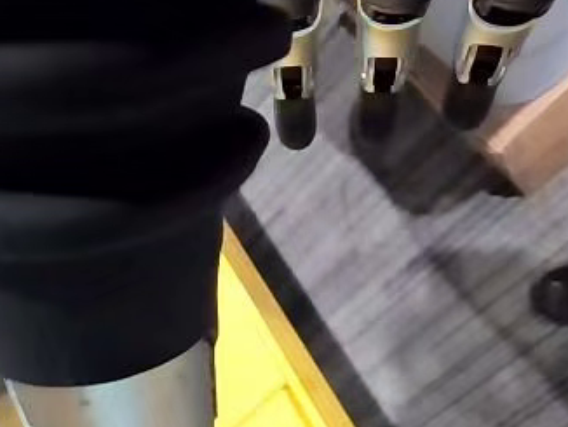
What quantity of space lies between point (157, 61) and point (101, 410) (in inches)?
1.52

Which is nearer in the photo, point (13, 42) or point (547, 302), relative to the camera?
point (13, 42)

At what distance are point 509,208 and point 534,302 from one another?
0.110 metres

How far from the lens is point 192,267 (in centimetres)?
6.1

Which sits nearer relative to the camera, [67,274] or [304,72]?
[67,274]

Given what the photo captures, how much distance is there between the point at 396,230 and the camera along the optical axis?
0.670 meters

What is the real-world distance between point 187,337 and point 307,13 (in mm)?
91

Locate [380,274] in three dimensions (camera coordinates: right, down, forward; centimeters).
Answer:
(12.6, 7.9, 67.5)

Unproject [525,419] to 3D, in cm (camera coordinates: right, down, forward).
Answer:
(26.6, 22.6, 55.7)

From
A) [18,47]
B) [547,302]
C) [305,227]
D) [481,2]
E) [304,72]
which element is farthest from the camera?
[305,227]

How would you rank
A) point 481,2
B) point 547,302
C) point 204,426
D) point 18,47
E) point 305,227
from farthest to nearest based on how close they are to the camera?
point 305,227
point 547,302
point 481,2
point 204,426
point 18,47

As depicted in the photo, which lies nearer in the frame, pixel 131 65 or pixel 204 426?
pixel 131 65

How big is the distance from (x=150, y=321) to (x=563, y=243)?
0.600m

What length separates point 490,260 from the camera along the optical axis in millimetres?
602

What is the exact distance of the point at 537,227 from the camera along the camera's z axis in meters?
0.582

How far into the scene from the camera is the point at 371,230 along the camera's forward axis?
2.264ft

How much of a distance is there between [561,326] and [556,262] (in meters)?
0.070

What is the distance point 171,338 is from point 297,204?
70.0 cm

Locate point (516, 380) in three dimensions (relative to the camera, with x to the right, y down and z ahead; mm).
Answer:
(259, 186, 567)

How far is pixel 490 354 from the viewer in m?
0.586

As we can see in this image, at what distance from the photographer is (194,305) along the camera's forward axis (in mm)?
63

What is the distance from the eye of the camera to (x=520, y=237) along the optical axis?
1.933 ft

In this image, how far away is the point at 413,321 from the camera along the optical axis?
2.101ft
